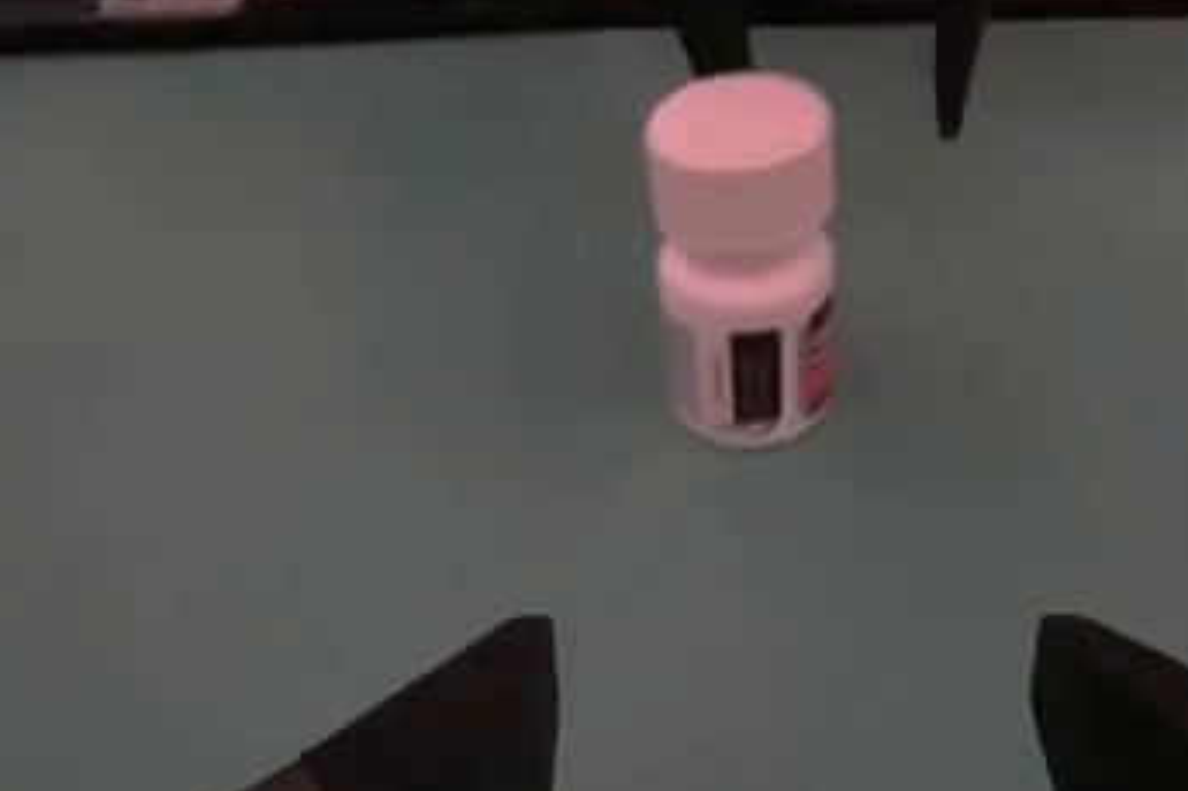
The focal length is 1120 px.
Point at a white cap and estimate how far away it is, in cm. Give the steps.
Pixel: (737, 139)
Edge pixels: (650, 162), (834, 162)
Size in the image = 834 - 650 = 184 px
Physical size ≈ 3.2 cm
Depth = focal length * physical size / size in the image = 1120 * 3.2 / 184 = 19.5 cm
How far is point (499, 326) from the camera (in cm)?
26.5
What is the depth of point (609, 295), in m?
0.270
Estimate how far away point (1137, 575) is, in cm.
20.4
